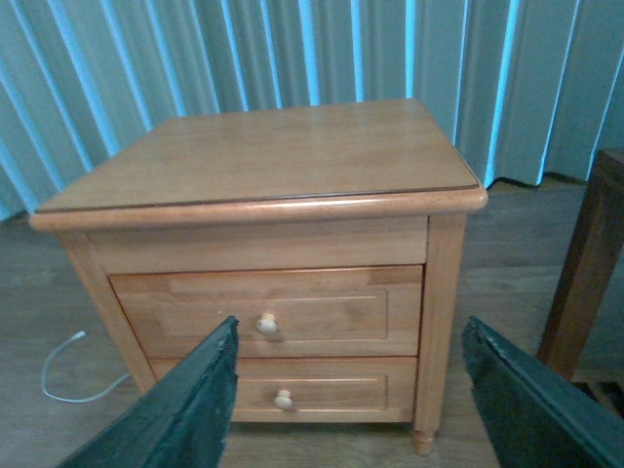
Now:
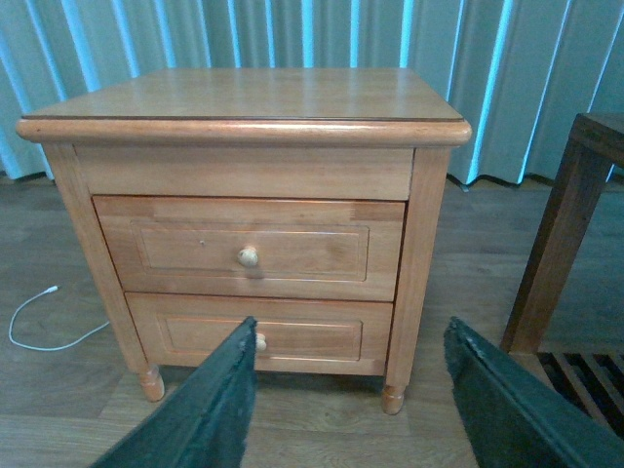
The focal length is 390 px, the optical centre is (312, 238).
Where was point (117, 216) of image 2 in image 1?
[135, 293]
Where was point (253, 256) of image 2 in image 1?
[271, 325]
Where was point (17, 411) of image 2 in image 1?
out of view
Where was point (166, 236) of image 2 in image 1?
[184, 308]
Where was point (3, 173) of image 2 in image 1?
[24, 211]
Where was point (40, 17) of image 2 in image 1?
[48, 63]
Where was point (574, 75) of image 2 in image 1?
[590, 71]
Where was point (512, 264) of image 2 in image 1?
[537, 277]
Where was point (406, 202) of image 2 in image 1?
[423, 265]
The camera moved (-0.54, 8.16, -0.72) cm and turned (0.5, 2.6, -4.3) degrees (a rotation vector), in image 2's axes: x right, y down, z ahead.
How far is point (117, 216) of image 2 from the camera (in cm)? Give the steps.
In image 1: (135, 293)
Lens distortion: small
Without the rotation = (135, 293) rotated by (-0.5, -2.6, 4.3) degrees = (109, 283)
Shift in y = 283 − 216 = 67 px
Pixels from centre = 283 − 238 = 45 px
Depth = (focal length × move down − pixels from centre × move ahead) ÷ shift = (390 × 8.16 − 45 × (-0.72)) ÷ 67 = (3182.4 − (-32.4)) ÷ 67 = 3214.8 ÷ 67 = 48.0 cm
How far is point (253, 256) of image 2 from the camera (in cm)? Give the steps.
In image 1: (271, 325)
Lens distortion: small
Without the rotation = (271, 325) rotated by (-0.5, -2.6, 4.3) degrees = (246, 325)
Shift in y = 325 − 256 = 69 px
Pixels from centre = 325 − 238 = 87 px
Depth = (focal length × move down − pixels from centre × move ahead) ÷ shift = (390 × 8.16 − 87 × (-0.72)) ÷ 69 = (3182.4 − (-62.64)) ÷ 69 = 3245.04 ÷ 69 = 47.0 cm
